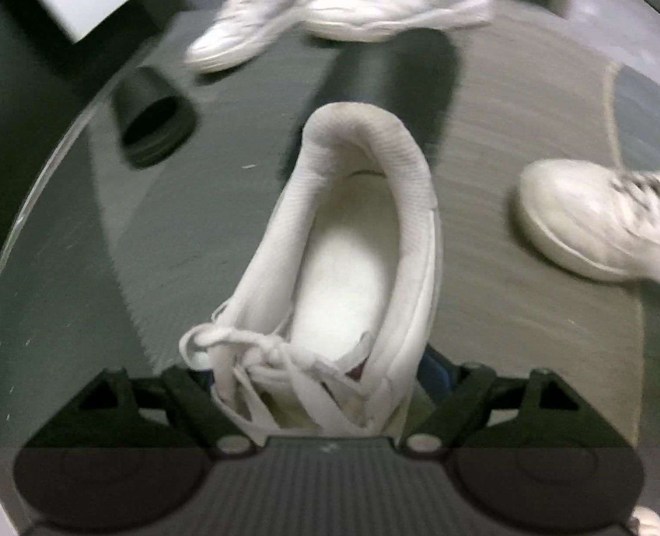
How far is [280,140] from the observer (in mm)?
333

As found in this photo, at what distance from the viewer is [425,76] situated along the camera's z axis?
0.292 meters

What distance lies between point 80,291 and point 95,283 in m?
0.035

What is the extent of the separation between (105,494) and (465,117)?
37.3 centimetres

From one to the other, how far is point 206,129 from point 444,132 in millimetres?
290

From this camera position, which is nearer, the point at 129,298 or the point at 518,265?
the point at 518,265

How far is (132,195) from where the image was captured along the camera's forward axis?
0.368 m

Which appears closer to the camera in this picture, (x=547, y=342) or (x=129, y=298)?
(x=547, y=342)

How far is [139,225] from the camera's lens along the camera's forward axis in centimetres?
34.2

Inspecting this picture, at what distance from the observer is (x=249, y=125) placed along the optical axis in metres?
0.357

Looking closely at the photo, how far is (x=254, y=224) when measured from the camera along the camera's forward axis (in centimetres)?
29.8

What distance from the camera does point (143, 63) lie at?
55.4cm

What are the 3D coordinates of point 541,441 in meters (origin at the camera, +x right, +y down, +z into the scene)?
(0.046, 0.037, 0.052)

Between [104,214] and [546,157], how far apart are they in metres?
0.544

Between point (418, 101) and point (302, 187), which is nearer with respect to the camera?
point (302, 187)

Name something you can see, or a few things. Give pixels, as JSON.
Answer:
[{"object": "held sneaker", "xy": [350, 263]}]

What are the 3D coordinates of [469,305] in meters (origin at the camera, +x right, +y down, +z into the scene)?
(0.106, 0.028, 0.229)

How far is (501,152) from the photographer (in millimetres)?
270
